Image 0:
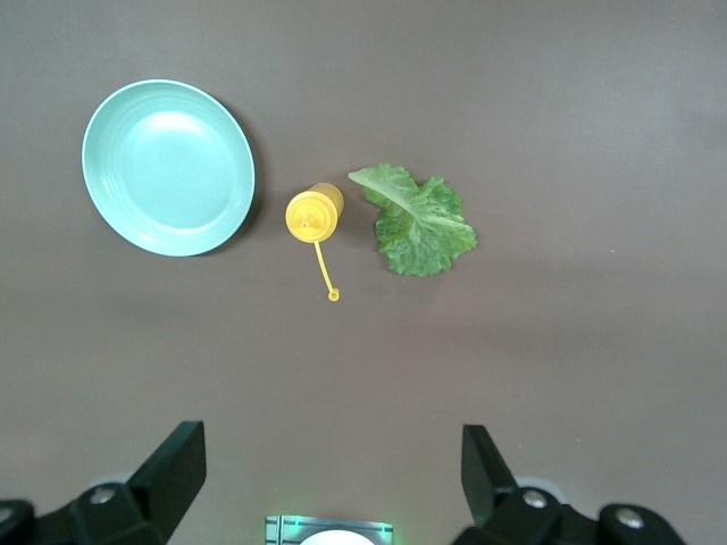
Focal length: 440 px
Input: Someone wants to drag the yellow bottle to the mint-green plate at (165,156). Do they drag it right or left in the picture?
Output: left
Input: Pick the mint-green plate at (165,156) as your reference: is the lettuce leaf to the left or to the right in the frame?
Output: right
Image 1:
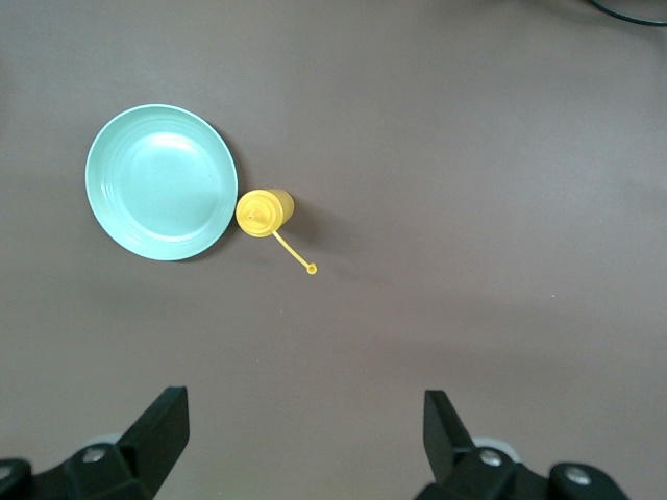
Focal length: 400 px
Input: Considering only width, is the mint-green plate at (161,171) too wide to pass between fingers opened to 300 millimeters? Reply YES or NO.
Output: NO
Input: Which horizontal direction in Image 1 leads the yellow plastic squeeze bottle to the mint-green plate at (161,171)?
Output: left
